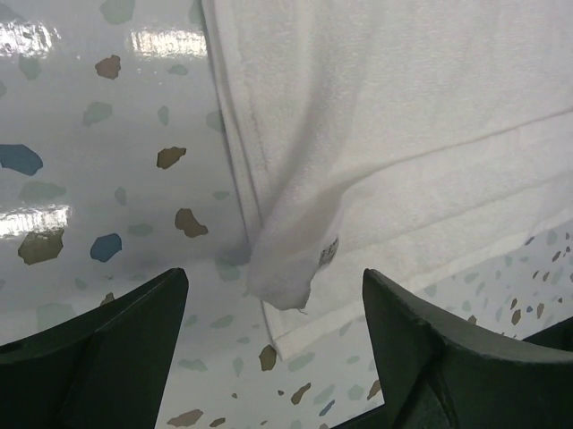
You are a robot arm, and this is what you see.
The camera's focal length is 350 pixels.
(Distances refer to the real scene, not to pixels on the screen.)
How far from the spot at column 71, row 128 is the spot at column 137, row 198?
40 mm
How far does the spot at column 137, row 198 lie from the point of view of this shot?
167 mm
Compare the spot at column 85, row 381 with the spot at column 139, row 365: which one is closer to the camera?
the spot at column 85, row 381
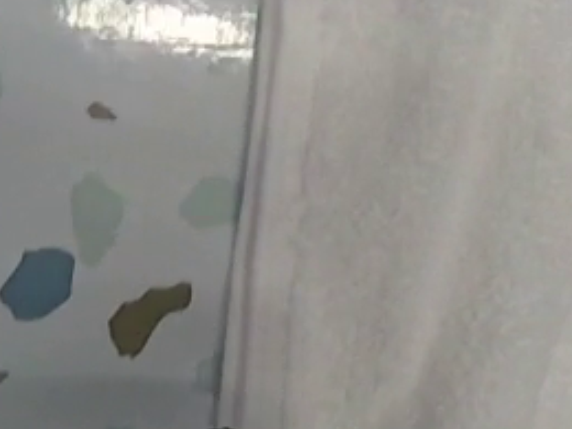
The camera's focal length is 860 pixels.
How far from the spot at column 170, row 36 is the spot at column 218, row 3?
11 mm
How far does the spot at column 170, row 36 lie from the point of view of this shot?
169 mm
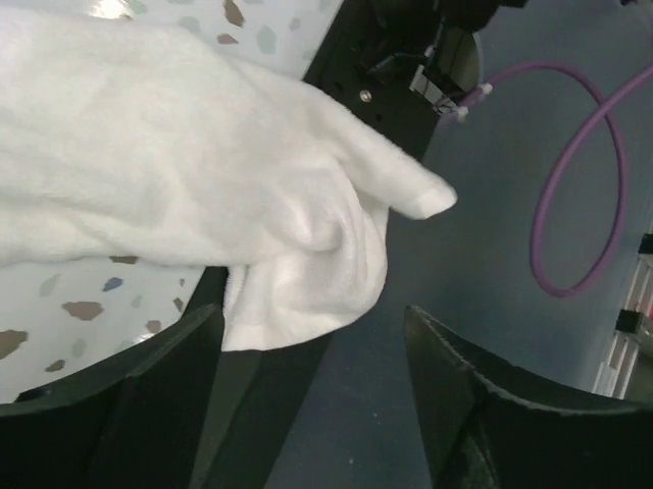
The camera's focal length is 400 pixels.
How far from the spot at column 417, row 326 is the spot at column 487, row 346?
328 mm
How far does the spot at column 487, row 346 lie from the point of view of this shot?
414 mm
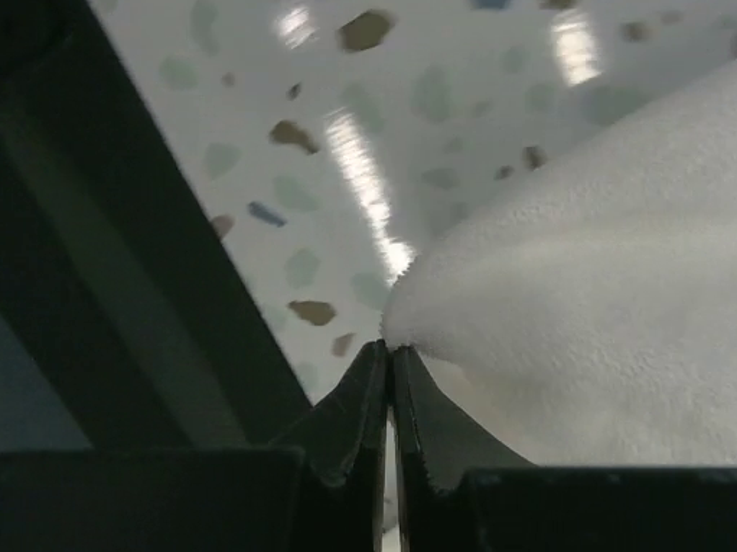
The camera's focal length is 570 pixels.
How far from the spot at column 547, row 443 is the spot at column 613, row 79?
130 mm
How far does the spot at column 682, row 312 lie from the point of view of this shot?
192 mm
